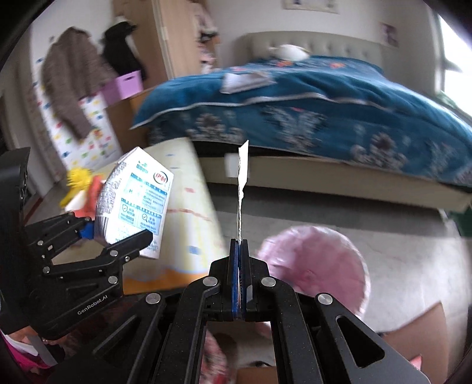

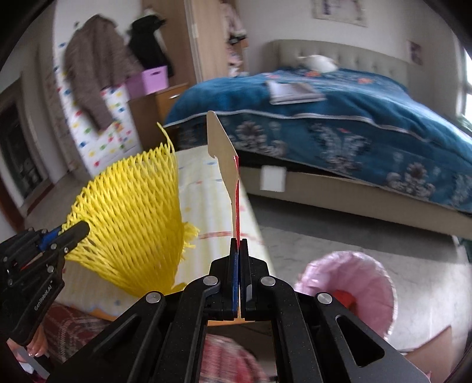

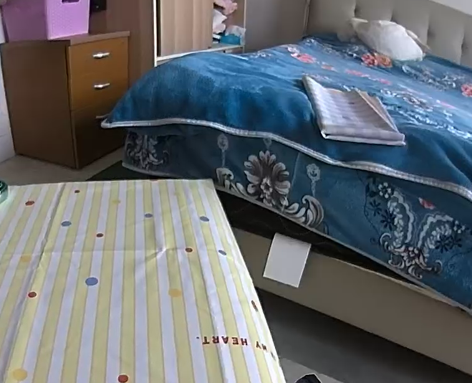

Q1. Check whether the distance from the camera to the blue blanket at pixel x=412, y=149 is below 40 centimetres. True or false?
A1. false

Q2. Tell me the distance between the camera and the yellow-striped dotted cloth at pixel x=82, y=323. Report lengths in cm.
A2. 34.2 centimetres

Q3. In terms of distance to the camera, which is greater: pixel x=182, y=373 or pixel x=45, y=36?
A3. pixel x=45, y=36

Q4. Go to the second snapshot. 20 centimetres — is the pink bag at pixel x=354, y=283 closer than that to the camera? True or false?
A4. false

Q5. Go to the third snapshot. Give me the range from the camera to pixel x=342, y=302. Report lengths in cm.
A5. 78.0 centimetres

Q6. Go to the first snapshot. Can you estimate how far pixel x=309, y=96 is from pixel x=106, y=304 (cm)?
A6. 55.9 centimetres

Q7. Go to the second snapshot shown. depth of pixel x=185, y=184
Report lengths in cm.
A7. 38.2 centimetres

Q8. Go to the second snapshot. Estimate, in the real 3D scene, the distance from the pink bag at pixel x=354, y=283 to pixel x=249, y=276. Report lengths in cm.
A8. 46.1 centimetres

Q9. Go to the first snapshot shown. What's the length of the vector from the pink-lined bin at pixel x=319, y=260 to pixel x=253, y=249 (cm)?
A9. 30.1 centimetres

